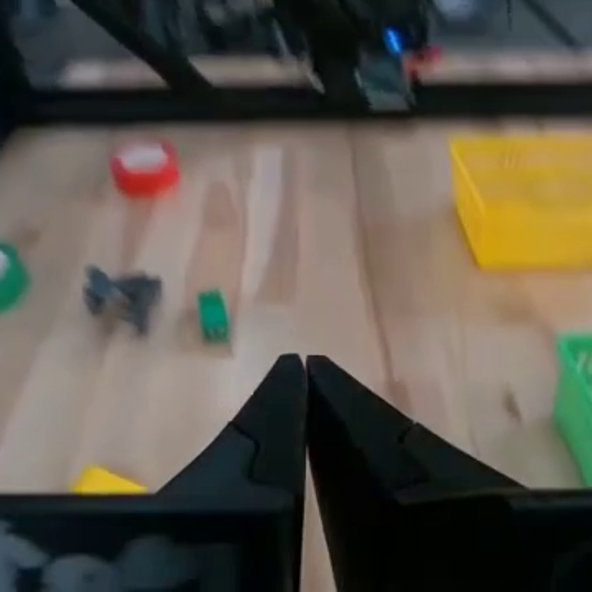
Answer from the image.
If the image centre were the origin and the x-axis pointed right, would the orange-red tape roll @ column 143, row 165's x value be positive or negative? negative
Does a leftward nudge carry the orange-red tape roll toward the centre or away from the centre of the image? away from the centre
